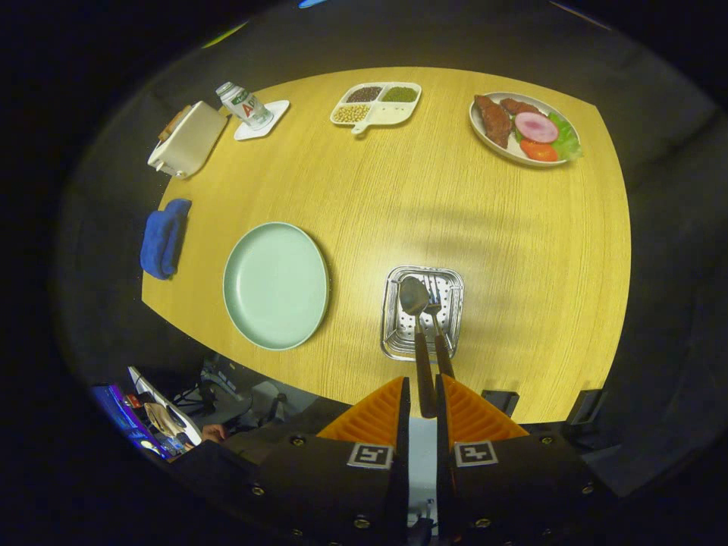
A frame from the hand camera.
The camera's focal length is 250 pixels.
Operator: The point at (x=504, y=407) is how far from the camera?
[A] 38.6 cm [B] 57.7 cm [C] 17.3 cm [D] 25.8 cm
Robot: D
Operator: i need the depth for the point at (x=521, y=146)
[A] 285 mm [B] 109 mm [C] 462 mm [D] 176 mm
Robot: A
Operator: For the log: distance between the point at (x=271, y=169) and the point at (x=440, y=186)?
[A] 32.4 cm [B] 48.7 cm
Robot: A
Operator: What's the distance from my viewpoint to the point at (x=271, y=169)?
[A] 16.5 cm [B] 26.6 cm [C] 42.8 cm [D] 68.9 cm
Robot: C
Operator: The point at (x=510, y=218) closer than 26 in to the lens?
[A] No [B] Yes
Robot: B
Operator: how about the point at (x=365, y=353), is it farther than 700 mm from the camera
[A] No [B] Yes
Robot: A
